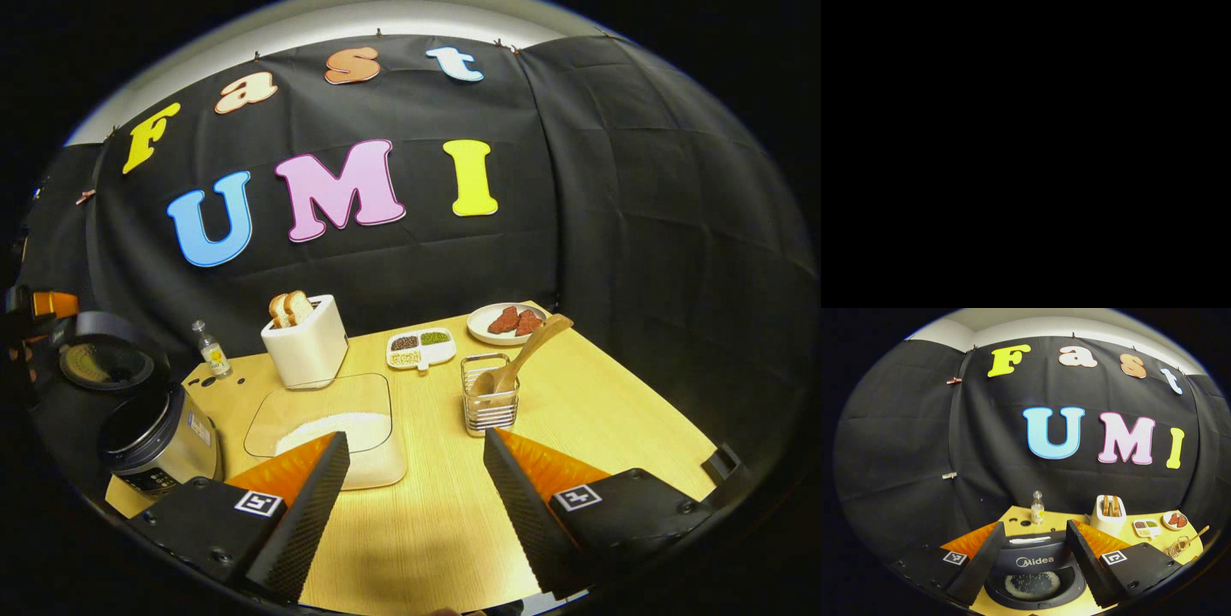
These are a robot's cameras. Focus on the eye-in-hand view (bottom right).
[request] Report the point-to-point distance between point x=1018, y=450 and point x=981, y=555.
(A) 1.259 m
(B) 4.093 m
(C) 2.270 m
(D) 0.698 m
[reply] (D)
[request] Report the point-to-point distance between point x=1025, y=441 and point x=1017, y=476.
(A) 0.125 m
(B) 0.228 m
[reply] (B)
[request] Report the point-to-point distance between point x=969, y=497 and point x=1061, y=494.
(A) 0.091 m
(B) 0.323 m
(C) 0.607 m
(D) 0.171 m
[reply] (C)
[request] Let me know how far beyond point x=981, y=555 point x=1025, y=441 sits along the viewing direction.
(A) 0.383 m
(B) 0.667 m
(C) 1.162 m
[reply] (B)
